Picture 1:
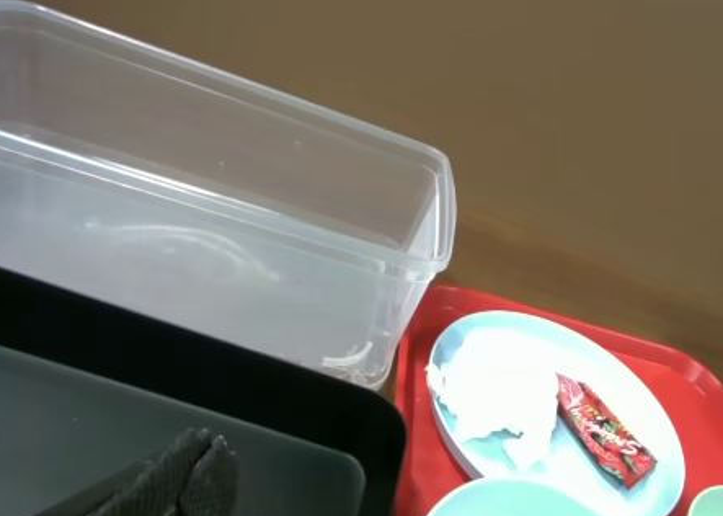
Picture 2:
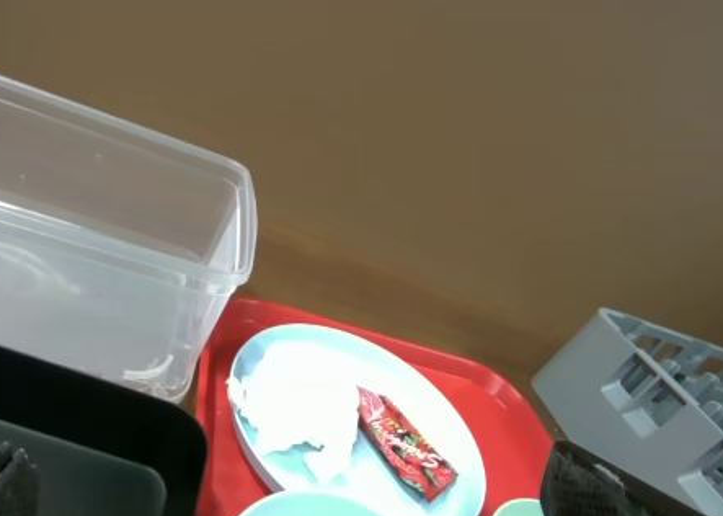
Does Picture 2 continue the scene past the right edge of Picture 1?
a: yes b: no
a
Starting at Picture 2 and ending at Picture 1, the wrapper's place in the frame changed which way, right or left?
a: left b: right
b
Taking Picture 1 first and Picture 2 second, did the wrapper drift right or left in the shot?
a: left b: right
a
